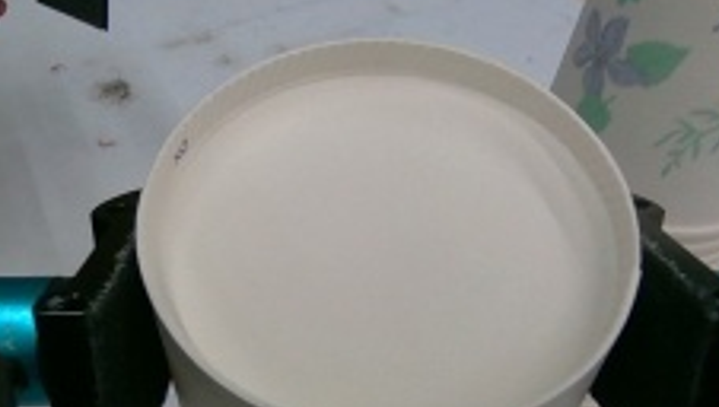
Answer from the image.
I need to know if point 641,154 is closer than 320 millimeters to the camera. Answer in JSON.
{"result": true}

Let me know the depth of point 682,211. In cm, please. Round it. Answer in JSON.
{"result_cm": 20}

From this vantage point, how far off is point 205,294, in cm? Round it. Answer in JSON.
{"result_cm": 8}

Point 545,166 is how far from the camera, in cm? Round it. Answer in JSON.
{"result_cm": 9}

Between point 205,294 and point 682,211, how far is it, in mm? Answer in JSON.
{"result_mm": 157}

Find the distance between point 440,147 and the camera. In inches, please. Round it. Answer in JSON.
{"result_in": 4}

